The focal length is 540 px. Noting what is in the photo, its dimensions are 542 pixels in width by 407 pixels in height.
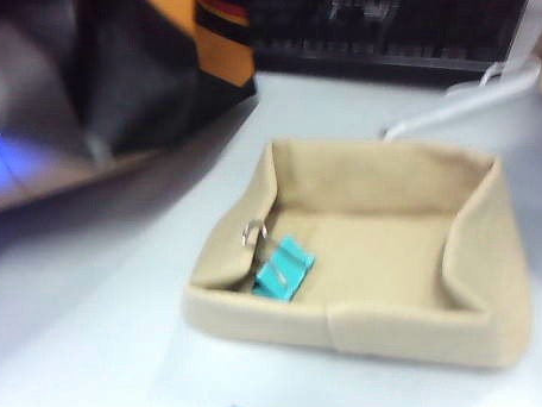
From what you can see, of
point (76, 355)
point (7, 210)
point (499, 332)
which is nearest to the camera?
point (499, 332)

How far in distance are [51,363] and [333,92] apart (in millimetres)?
260

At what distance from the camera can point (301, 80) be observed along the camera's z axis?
41.9cm

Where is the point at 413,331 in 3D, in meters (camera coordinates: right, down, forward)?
(0.055, 0.049, 0.209)

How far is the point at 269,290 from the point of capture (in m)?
0.261

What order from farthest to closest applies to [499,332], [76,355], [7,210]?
1. [7,210]
2. [76,355]
3. [499,332]

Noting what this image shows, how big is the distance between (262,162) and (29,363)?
15.9cm

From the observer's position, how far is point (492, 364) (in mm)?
221

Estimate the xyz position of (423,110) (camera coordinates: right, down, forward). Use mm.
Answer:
(97, -59, 349)

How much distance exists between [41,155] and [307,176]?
0.455ft

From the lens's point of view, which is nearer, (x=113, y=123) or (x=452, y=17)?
(x=113, y=123)

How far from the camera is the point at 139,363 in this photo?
257mm

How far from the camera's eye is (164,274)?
0.296 meters

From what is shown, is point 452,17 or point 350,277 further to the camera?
point 452,17

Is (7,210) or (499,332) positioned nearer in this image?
(499,332)

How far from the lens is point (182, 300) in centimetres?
25.7

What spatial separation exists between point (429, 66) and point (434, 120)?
48 millimetres

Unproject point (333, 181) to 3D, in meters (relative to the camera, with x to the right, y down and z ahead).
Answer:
(0.034, -0.012, 0.300)

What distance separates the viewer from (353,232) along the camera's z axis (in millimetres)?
290

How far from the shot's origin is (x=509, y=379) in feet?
0.735

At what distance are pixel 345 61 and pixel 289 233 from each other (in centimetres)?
15.9

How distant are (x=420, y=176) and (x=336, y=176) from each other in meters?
0.044

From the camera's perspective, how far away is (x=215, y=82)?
34.6cm
